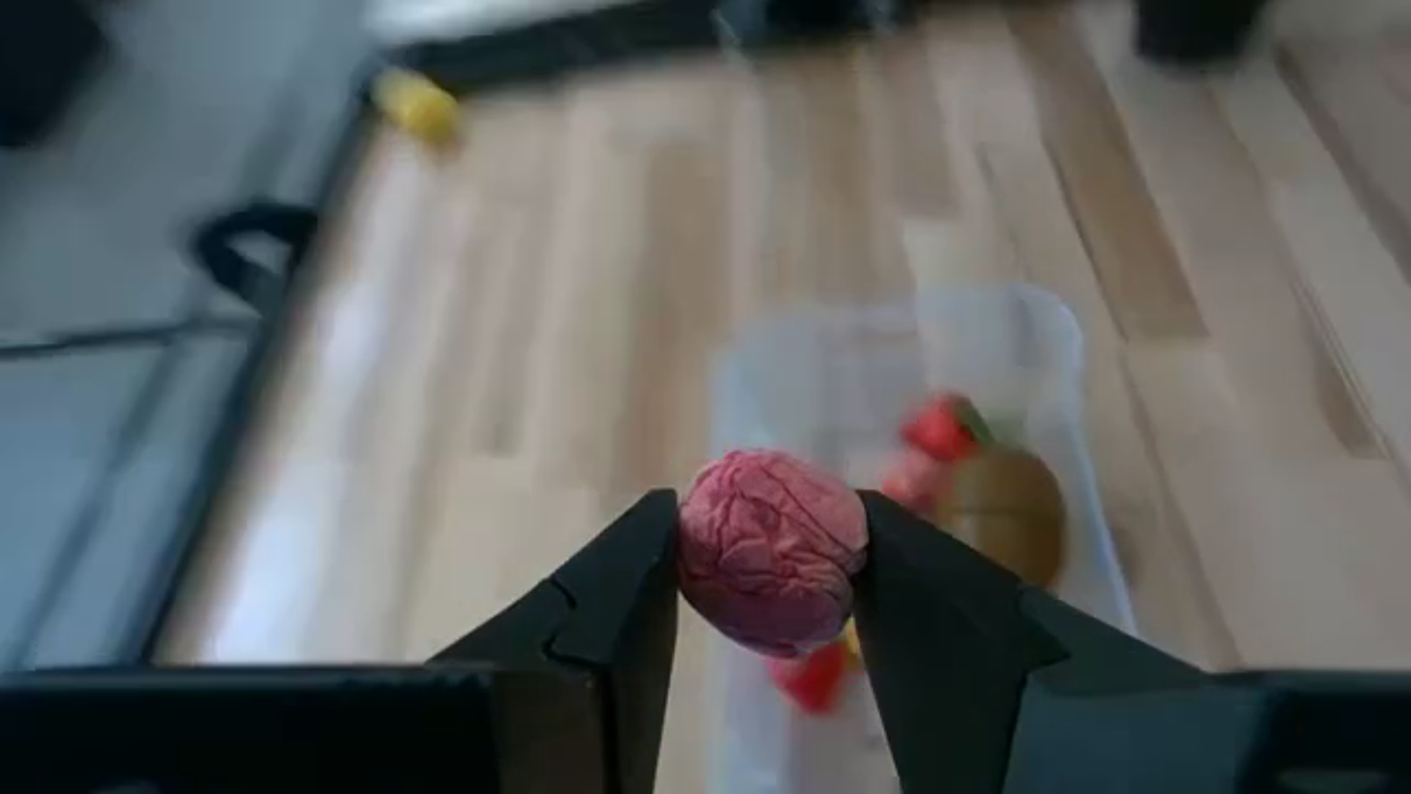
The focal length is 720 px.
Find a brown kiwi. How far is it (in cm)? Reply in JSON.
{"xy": [1002, 510], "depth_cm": 26.5}
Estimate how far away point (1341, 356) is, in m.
0.314
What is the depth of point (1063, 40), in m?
0.450
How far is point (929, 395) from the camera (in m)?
0.350
